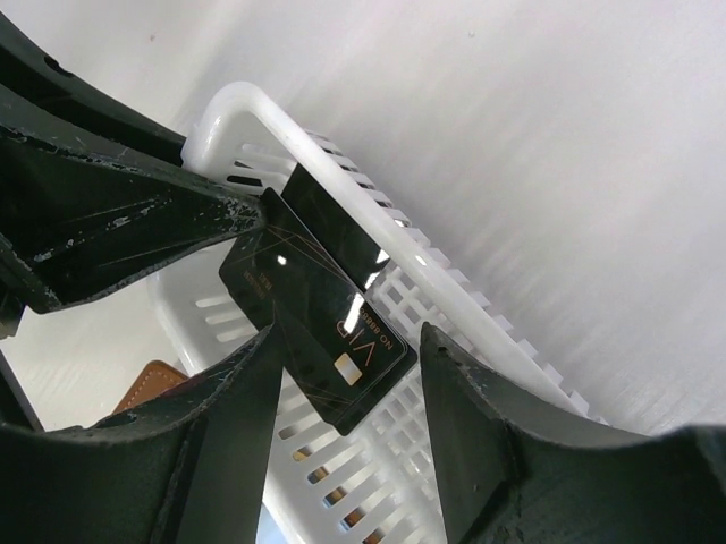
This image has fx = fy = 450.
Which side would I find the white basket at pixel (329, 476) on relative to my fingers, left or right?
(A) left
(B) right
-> A
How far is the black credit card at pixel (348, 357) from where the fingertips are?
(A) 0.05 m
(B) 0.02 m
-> B
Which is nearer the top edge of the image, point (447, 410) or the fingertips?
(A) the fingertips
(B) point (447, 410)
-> A
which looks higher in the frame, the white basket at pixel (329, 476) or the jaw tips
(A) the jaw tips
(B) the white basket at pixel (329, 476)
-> A
